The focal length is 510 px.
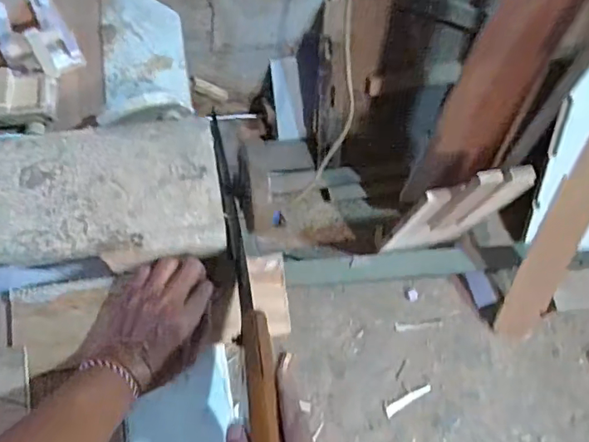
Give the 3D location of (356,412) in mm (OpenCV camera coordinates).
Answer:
(139, 431, 1160)

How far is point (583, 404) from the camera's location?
1.253 m

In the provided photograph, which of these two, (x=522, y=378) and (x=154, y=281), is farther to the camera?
(x=522, y=378)

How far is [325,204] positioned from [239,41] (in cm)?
46.2

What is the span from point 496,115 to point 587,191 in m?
0.237

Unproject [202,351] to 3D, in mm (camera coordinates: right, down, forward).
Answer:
(-81, 114, 439)

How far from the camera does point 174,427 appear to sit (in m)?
0.417

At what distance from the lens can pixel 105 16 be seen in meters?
0.576

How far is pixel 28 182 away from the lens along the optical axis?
16.18 inches

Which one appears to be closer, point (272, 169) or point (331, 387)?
point (331, 387)

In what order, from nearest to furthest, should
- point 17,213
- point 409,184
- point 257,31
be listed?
point 17,213 < point 257,31 < point 409,184

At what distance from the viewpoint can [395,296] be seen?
1.281m

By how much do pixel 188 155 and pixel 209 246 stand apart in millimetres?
85

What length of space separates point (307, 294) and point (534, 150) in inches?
25.92

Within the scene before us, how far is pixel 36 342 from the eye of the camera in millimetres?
425

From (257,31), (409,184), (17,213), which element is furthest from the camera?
(409,184)

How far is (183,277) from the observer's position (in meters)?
0.416

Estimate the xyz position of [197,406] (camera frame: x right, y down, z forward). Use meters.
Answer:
(-0.082, 0.157, 0.425)

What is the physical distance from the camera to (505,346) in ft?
4.141

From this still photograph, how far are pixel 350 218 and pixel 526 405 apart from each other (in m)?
0.601

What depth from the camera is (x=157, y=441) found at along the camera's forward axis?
410 millimetres

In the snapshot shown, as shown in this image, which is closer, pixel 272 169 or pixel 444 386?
pixel 444 386

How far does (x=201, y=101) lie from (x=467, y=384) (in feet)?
3.034
